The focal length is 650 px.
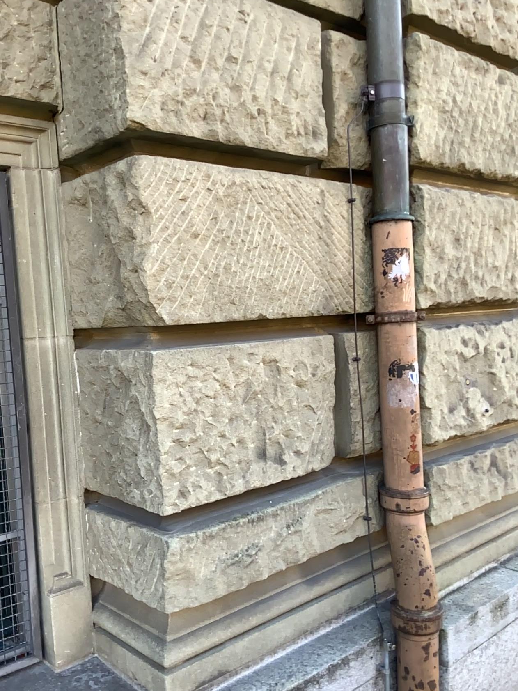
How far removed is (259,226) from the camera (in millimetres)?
1960

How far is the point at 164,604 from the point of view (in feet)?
5.79

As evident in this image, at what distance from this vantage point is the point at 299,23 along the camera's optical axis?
2076 mm

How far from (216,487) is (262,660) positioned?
595 mm

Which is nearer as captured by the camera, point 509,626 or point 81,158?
point 81,158

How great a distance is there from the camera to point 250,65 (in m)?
1.93

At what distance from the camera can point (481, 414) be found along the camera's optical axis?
101 inches

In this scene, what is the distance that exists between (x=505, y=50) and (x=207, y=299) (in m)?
1.84

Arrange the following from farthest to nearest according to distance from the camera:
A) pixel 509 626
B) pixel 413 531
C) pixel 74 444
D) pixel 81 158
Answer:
pixel 509 626 > pixel 413 531 > pixel 74 444 > pixel 81 158

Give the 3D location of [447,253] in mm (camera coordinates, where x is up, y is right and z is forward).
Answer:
(335, 690, 2382)

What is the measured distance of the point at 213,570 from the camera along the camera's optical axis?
1.81 metres

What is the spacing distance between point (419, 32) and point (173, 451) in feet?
5.54

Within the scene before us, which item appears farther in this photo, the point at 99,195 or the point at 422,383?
the point at 422,383

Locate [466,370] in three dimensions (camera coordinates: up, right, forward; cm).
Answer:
(-10, 79, 247)

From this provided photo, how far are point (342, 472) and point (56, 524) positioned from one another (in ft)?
3.11

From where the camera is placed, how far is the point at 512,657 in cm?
249

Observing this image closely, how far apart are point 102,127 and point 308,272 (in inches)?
29.7

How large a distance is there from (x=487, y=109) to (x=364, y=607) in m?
1.96

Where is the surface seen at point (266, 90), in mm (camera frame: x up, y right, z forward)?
(766, 21, 1971)

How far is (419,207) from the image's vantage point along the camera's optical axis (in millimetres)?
2309

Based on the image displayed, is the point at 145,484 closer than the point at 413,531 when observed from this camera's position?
Yes

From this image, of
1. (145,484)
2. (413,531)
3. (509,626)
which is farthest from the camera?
(509,626)

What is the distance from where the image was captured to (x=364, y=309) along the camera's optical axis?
2298 millimetres
